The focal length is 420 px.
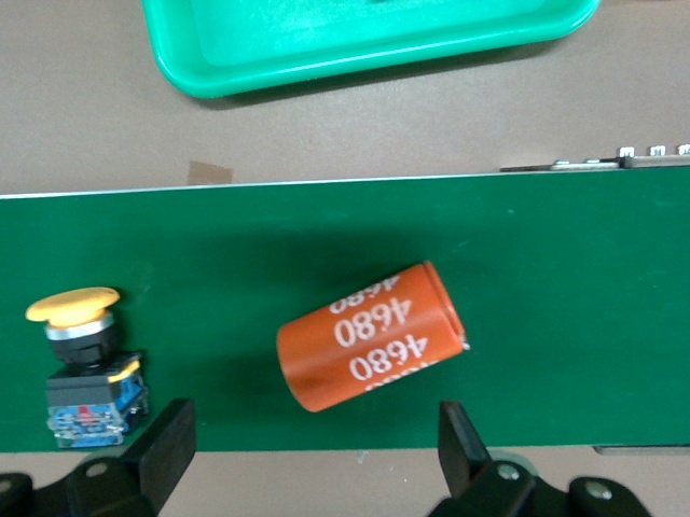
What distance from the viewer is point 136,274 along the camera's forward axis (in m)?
0.216

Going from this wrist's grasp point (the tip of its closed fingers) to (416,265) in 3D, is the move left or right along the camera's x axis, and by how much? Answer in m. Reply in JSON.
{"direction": "right", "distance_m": 0.043}

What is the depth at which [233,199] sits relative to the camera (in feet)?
0.677

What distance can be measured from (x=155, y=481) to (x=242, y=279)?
0.109 meters

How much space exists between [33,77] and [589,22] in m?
0.348

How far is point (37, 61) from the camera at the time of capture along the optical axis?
265mm

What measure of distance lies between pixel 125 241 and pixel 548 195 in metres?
0.212

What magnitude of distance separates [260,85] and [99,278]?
139 mm

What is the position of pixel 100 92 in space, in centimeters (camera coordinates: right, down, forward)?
(-16.0, -10.9, 26.7)

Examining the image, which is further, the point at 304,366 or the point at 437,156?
the point at 437,156

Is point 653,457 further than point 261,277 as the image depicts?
Yes

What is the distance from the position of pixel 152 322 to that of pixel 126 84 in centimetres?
15.7

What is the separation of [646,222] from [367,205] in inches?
5.39

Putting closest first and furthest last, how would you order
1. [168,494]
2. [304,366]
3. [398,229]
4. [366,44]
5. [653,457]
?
[168,494]
[304,366]
[398,229]
[366,44]
[653,457]

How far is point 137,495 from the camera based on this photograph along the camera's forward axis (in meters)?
0.091

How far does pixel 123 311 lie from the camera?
220 millimetres

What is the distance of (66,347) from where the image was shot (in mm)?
199

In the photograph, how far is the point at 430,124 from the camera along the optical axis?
26.3 centimetres

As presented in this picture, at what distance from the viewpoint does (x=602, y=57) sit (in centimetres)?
25.0

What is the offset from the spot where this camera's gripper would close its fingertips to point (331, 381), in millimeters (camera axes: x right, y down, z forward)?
(4, -6, 20)

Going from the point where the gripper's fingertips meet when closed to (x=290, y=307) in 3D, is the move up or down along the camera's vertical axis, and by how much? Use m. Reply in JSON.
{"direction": "up", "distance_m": 0.035}

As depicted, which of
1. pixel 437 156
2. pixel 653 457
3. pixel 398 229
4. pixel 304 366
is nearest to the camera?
pixel 304 366

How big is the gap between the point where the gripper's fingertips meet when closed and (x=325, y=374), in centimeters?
2.1

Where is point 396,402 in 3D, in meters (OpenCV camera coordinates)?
(0.026, 0.077, 0.225)

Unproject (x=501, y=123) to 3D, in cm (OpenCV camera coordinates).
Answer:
(9.7, -8.6, 26.0)

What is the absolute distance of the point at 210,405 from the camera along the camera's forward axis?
229 millimetres

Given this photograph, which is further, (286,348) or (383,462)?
(383,462)
